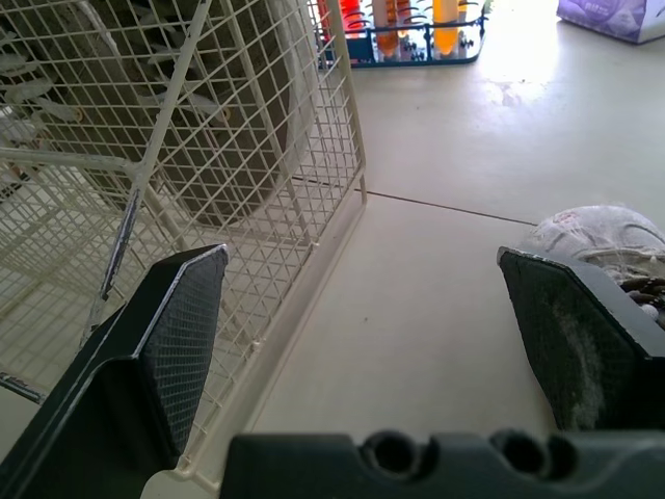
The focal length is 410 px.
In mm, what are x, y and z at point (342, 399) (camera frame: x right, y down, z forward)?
(6, 81, 210)

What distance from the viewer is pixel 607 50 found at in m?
0.408

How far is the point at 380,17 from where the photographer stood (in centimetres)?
45.4

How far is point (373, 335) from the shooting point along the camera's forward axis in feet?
0.766

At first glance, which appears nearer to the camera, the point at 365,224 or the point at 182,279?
the point at 182,279

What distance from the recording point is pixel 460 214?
28.7cm

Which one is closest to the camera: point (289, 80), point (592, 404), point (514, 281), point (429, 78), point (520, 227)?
point (592, 404)

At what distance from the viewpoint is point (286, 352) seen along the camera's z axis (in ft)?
0.782

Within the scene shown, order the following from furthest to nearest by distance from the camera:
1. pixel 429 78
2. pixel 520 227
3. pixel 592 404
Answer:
pixel 429 78, pixel 520 227, pixel 592 404

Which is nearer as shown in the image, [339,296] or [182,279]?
[182,279]

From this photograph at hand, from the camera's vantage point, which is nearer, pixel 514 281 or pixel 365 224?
pixel 514 281

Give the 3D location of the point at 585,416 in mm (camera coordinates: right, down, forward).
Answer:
(43, 29, 66)

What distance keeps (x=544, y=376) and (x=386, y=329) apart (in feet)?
0.517

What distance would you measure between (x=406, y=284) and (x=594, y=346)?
0.190 meters

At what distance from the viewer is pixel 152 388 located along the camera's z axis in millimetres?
61

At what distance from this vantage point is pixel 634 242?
187 mm

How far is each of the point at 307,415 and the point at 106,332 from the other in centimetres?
16.6

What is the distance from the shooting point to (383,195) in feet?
1.057

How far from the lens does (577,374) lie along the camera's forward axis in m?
0.069

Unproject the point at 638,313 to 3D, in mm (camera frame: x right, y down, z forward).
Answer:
(50, 11, 64)

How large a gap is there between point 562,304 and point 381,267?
0.196 meters

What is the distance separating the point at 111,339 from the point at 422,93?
1.394ft

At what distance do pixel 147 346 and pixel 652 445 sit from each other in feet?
0.221
